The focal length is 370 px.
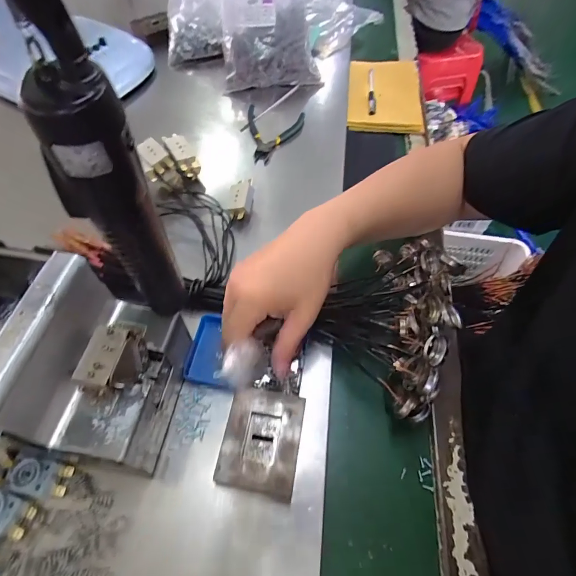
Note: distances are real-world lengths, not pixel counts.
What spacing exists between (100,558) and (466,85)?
1822 mm

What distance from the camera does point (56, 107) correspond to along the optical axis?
0.148 meters

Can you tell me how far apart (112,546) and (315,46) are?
84.2cm

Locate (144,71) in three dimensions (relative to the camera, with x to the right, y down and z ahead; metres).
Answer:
(-0.267, -0.403, 0.687)

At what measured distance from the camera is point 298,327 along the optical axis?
31.7 centimetres

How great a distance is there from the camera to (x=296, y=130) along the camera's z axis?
593 millimetres

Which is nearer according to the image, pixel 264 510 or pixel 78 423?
pixel 78 423

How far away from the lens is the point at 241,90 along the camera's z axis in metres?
0.656

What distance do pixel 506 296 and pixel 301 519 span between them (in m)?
0.940

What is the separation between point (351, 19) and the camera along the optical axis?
797mm

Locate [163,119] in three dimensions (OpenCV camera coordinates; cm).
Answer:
(-28.7, -38.8, 85.4)

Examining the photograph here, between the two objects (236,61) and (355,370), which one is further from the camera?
(236,61)

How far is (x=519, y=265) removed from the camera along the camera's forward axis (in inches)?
41.77

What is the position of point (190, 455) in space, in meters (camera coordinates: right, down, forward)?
(-0.088, 0.151, 0.334)

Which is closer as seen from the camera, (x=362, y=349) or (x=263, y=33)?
(x=362, y=349)

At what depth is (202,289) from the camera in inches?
15.75

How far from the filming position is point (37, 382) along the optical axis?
26.7 centimetres

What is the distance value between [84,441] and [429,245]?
380mm

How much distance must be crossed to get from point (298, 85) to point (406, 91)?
0.193 meters

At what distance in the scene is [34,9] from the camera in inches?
4.92

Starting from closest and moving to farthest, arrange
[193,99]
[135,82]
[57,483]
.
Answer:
[57,483], [135,82], [193,99]

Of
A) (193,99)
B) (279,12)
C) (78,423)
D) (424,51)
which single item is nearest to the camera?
(78,423)

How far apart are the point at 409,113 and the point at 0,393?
0.671 metres
